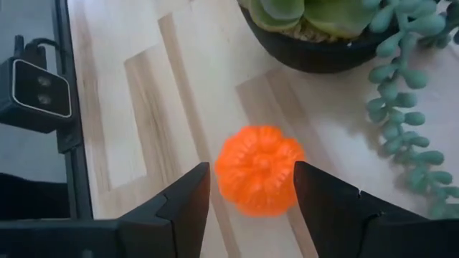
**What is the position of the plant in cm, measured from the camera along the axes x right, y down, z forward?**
(4.1, -4.4, 10.1)

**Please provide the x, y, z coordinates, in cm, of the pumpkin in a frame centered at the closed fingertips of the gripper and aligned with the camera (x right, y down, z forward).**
(0.5, 0.3, 1.0)

